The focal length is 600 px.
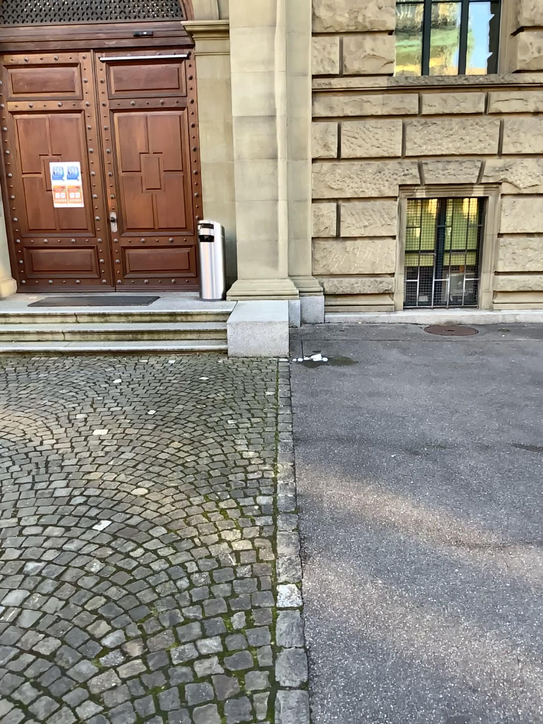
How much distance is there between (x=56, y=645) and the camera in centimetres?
232

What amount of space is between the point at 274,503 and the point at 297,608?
90 centimetres

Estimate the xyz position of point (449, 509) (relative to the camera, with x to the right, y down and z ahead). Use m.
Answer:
(0.97, 0.84, 3.26)

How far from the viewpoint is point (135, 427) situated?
14.7 ft

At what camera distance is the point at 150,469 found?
380cm

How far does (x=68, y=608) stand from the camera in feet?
8.27

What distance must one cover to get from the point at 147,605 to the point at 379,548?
1.11m

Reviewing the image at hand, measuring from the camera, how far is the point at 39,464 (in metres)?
3.90

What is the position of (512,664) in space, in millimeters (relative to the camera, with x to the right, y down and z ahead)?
(873, 1122, 2168)

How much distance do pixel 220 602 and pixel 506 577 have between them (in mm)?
1263

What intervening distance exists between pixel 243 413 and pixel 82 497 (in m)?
1.58

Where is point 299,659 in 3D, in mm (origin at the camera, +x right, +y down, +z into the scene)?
(109, 1128, 2219)

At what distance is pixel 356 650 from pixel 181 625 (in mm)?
696

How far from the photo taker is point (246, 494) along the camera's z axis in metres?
3.46

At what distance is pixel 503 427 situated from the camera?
439cm

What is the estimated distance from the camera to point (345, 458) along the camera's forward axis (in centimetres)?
392

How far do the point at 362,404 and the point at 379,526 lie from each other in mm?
1883

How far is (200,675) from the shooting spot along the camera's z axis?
7.05 ft
